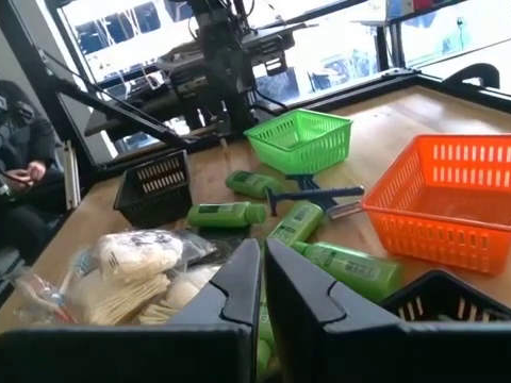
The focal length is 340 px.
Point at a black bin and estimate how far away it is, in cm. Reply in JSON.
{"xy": [153, 202], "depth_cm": 46.9}
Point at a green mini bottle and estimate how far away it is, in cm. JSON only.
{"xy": [300, 222], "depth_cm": 35.8}
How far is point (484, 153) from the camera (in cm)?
33.8
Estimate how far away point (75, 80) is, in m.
0.716
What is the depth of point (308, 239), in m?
0.367
